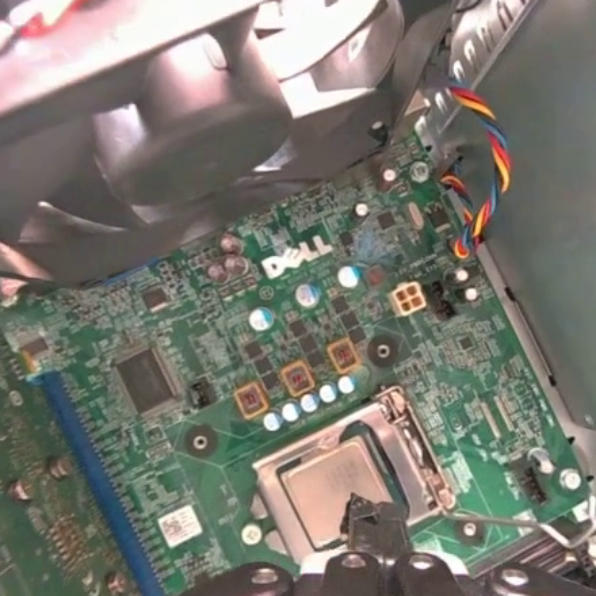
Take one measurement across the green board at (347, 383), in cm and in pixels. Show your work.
Real size ~ 16.0 cm
Edges: (113, 478), (506, 319)
Apparent size = sqrt((506 - 113)**2 + (478 - 319)**2) = 424 px
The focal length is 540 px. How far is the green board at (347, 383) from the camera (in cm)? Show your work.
Distance = focal length * real size / apparent size = 540 * 16.0 / 424 = 20.4 cm
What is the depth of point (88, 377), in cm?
19.5
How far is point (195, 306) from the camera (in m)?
0.20
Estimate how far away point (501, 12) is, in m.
0.14
